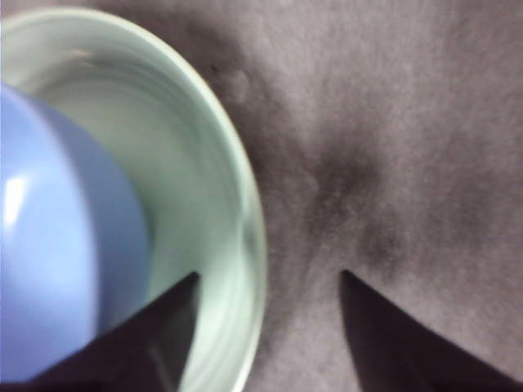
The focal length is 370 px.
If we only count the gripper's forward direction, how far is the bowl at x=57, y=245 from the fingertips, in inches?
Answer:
approx. 2.0 in
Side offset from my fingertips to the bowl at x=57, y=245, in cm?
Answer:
10.0 cm to the left
